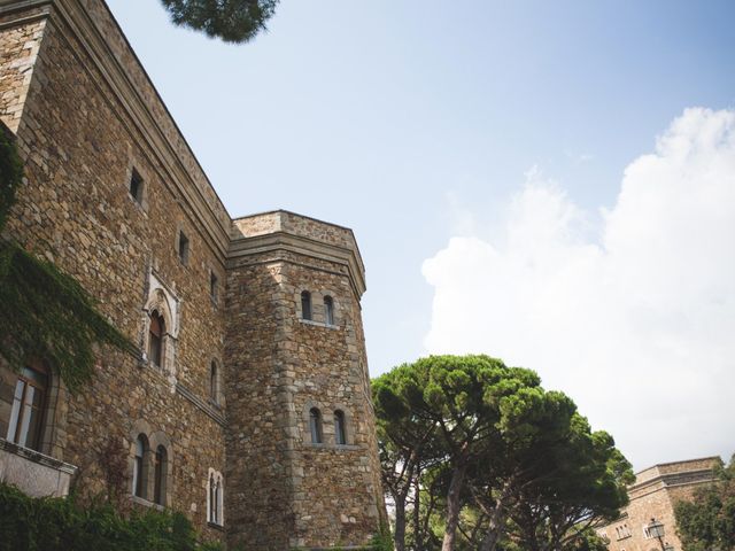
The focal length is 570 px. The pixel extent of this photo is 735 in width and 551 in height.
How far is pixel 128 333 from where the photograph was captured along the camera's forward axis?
10039 millimetres

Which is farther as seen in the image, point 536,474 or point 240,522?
point 536,474

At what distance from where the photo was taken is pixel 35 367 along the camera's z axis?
303 inches

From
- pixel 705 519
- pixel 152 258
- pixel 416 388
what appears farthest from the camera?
pixel 705 519

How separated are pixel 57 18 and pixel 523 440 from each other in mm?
19039

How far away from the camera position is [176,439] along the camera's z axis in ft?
35.7

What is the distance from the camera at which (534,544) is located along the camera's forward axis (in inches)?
1103

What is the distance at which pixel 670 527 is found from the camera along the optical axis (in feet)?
124

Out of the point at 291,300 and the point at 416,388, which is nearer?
the point at 291,300

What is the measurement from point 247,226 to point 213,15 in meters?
6.85

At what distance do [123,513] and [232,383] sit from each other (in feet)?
17.9

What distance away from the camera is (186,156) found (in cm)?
1374

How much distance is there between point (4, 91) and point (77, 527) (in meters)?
6.17

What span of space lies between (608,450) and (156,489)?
2339 cm

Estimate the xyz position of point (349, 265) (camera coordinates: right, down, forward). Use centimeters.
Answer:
(-51, -28, 1655)

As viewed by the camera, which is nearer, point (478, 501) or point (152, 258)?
point (152, 258)

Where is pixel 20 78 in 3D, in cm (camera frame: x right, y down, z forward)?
(-517, -293, 855)

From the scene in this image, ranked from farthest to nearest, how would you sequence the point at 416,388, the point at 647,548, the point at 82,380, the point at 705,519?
the point at 647,548 → the point at 705,519 → the point at 416,388 → the point at 82,380

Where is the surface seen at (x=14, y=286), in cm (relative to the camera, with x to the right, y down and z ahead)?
(-436, 13, 709)

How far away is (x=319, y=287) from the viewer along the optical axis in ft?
51.2

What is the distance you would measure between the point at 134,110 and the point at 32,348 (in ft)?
19.4

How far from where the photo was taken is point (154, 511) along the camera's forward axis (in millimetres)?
9375

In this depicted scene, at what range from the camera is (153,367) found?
10.6m
